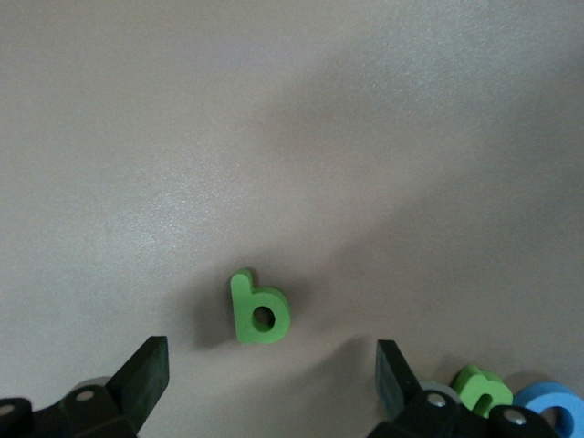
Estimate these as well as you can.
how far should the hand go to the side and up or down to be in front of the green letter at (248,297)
Shift it 1.0 cm to the left and 3.1 cm up.
